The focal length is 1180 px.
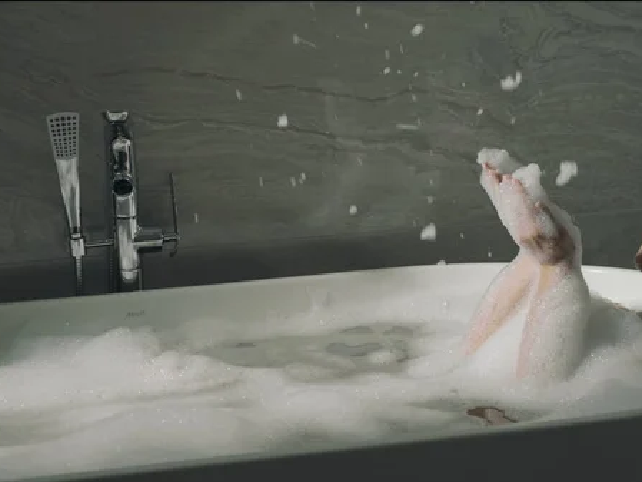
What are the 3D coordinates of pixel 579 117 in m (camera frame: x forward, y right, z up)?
(2.52, 0.55, 0.26)

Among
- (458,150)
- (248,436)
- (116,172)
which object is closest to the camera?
(248,436)

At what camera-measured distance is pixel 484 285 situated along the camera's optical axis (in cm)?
221

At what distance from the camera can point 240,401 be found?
5.61ft

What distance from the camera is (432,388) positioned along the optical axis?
1.71 metres

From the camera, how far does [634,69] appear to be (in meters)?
2.54

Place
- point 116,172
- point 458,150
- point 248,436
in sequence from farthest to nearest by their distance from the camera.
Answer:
1. point 458,150
2. point 116,172
3. point 248,436

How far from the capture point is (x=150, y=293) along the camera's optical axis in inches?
82.3

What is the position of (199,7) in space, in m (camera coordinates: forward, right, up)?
(2.24, -0.23, 0.44)

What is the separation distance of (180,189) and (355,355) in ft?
1.78

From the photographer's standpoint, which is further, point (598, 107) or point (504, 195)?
point (598, 107)

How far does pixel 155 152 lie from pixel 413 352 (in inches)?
26.1

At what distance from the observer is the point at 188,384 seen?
5.99ft

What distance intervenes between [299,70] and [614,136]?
28.7 inches

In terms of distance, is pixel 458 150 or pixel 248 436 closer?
pixel 248 436

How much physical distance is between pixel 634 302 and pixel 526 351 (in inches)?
20.2

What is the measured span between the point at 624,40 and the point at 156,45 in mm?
1006

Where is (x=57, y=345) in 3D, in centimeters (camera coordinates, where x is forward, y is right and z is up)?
(199, -44, -18)

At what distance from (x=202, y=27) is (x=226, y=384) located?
77 cm

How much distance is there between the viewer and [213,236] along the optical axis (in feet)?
7.63

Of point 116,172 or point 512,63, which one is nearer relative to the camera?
point 116,172

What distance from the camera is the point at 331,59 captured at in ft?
7.63

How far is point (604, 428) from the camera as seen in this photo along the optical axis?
128 cm
